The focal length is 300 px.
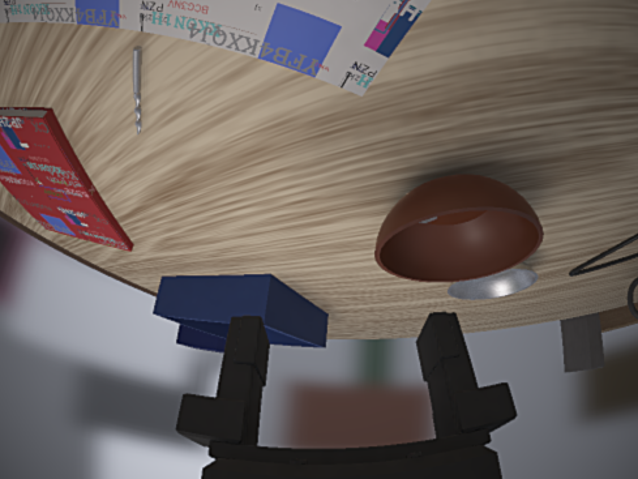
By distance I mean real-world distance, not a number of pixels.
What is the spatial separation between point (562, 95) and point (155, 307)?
0.486 m

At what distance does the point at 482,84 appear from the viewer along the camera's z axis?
10.3 cm

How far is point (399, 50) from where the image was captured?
96 mm

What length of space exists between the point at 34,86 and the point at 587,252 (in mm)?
486

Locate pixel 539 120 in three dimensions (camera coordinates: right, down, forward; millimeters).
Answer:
(109, -58, 111)

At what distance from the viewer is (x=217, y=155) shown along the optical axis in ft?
0.535

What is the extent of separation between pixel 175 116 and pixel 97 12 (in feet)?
0.232

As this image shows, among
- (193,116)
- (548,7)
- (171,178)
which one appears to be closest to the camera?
(548,7)

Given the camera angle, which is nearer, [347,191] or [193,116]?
[193,116]

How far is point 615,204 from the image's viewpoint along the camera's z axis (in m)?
0.152

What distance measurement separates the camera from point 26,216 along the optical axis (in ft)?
0.881

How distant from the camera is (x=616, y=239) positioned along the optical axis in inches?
7.76

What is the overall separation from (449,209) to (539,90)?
0.073m

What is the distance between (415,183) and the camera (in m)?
0.171

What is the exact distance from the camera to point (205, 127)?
0.142 meters

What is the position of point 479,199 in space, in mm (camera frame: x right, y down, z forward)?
(72, -18, 121)

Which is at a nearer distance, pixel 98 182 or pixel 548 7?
pixel 548 7
